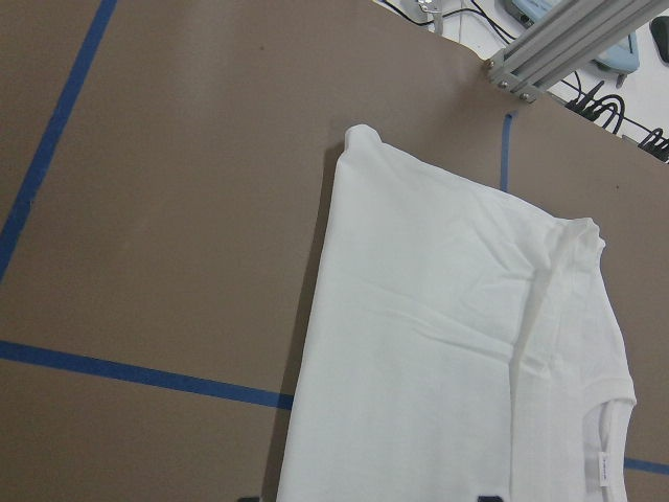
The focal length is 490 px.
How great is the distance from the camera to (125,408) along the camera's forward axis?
30.1 centimetres

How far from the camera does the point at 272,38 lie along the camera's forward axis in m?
0.43

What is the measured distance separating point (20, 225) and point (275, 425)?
0.21m

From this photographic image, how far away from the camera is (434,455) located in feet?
1.27

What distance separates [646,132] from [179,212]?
861 mm

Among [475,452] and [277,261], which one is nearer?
[277,261]

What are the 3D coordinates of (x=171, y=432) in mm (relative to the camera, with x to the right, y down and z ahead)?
(-104, 113, 309)

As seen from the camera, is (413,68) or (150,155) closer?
(150,155)

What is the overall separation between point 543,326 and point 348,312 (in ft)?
0.72

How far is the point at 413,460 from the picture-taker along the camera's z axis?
378mm

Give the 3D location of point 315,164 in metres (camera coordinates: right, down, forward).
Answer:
(-0.017, -0.076, 0.413)

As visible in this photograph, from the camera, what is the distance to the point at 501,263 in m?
0.48

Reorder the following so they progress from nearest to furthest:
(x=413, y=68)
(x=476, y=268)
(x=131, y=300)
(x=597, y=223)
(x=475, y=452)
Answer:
(x=131, y=300) < (x=475, y=452) < (x=476, y=268) < (x=413, y=68) < (x=597, y=223)

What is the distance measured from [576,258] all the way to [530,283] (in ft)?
0.27

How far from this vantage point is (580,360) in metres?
0.49

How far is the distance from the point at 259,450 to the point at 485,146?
0.37 meters

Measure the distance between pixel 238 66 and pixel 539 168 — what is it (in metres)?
0.35

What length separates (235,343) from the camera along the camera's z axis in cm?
34.2

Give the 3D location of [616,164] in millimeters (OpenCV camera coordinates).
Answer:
(358, -114, 619)

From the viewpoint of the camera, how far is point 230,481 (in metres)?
0.32

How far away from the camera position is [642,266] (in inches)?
23.08

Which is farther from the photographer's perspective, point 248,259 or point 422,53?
point 422,53

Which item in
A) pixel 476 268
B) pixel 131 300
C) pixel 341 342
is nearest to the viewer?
pixel 131 300
